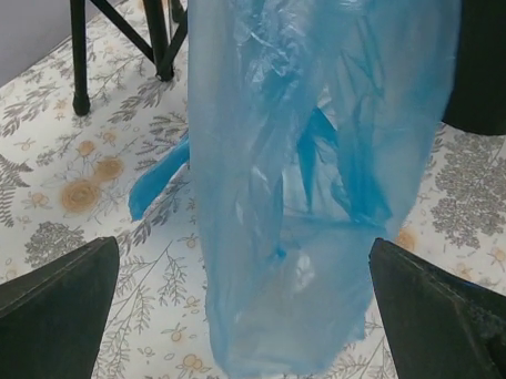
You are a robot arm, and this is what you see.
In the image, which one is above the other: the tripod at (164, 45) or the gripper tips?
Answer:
The tripod at (164, 45) appears above the gripper tips in the image.
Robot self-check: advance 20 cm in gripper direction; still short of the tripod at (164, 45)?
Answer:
Yes.
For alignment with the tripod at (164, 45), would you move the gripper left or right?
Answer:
Looks like left.
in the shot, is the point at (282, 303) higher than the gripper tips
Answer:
No.
